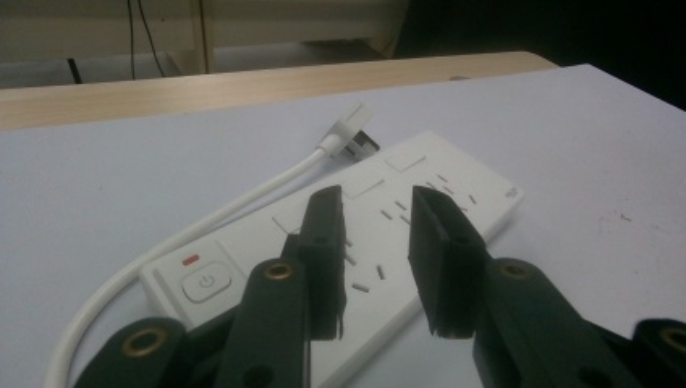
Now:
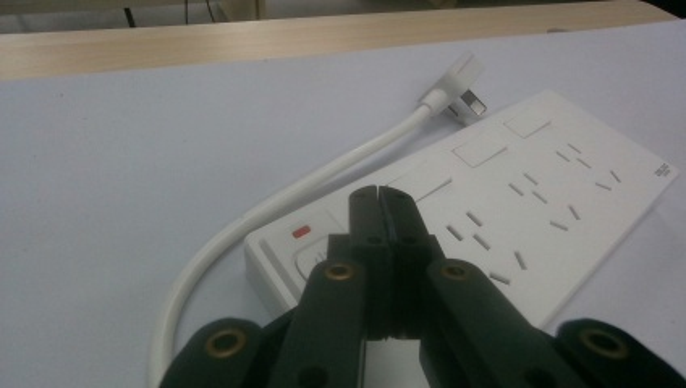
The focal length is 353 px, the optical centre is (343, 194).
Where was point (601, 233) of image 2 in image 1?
hidden
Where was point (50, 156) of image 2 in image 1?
out of view
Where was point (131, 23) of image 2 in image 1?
[76, 76]
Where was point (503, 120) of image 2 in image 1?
[385, 158]
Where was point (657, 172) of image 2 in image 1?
[507, 194]
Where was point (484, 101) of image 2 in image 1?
[378, 141]
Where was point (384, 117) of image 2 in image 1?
[290, 159]
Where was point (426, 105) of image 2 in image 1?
[321, 149]
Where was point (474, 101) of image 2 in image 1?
[366, 142]
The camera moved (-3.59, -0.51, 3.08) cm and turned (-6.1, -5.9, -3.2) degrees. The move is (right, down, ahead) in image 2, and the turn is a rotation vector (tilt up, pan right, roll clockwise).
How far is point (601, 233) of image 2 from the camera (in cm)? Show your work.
In image 1: hidden, so can't triangulate
Depth by eye ≈ 15.1 cm
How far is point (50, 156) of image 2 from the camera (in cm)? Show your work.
In image 1: out of view, so can't triangulate
Depth by eye ≈ 17.1 cm
